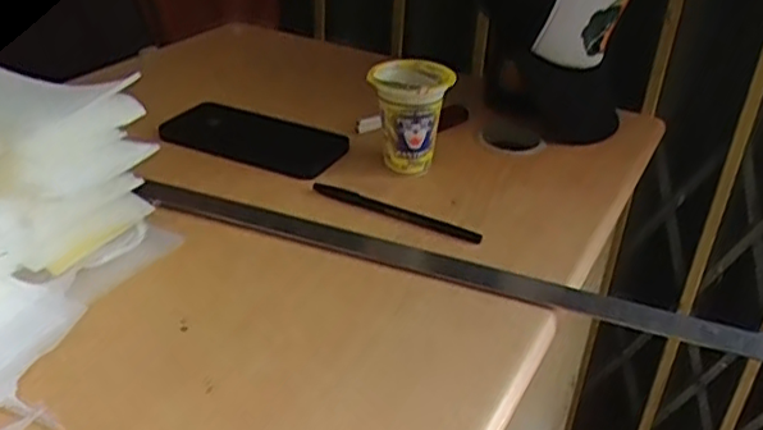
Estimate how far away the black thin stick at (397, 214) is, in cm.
55.0
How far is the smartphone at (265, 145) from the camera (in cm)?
63.7
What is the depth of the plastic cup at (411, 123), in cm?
58.6
